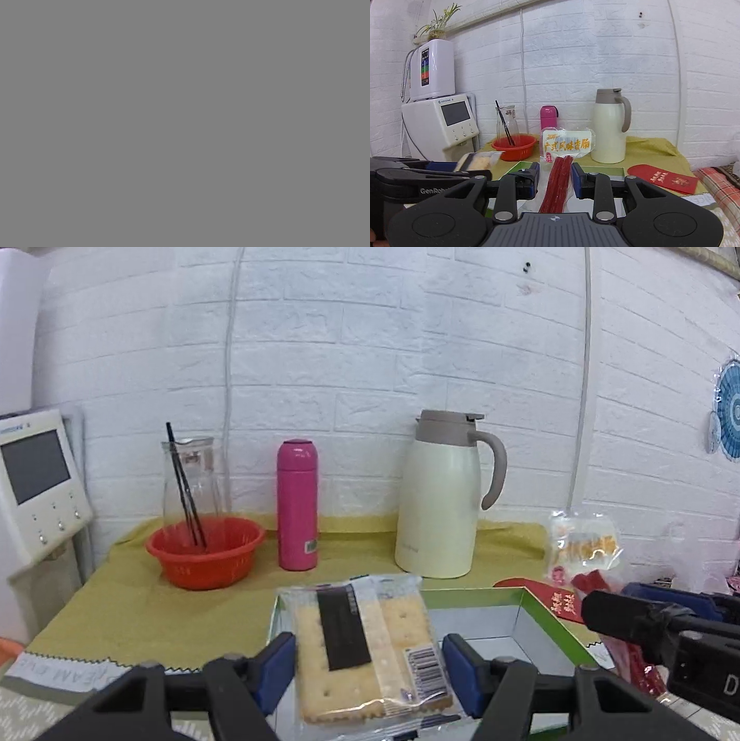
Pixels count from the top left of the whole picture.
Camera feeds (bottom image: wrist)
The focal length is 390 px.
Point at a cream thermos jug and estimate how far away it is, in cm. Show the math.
Position in the image: (443, 502)
Edge pixels: (431, 578), (468, 413)
Apparent span = sqrt((468 - 431)^2 + (578 - 413)^2) = 169 px
Real span: about 26.4 cm
Distance = focal length * real span / apparent span = 390 * 26.4 / 169 = 60.9 cm
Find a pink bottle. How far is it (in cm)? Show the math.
Position in the image: (296, 504)
Edge pixels: (296, 439), (296, 571)
Apparent span = 571 - 439 = 132 px
Real span: about 20.4 cm
Distance = focal length * real span / apparent span = 390 * 20.4 / 132 = 60.3 cm
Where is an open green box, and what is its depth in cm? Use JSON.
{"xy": [548, 616], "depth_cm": 37.8}
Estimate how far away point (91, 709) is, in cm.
6.1
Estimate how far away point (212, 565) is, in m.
0.488
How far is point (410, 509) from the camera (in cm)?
60.5
